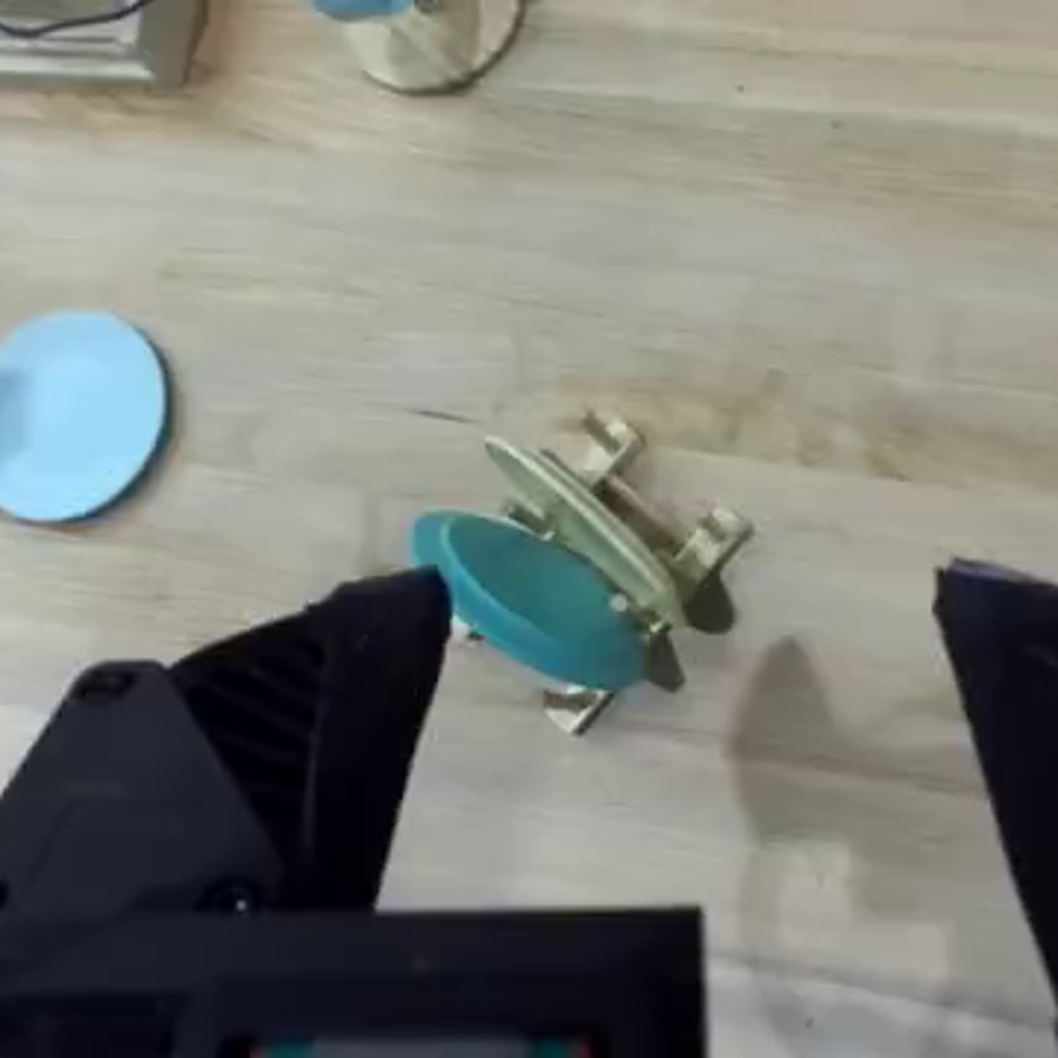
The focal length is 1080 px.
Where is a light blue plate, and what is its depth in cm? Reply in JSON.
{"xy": [69, 407], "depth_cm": 57.0}
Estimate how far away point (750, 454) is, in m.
0.516
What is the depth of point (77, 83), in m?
0.613
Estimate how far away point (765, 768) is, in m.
0.487
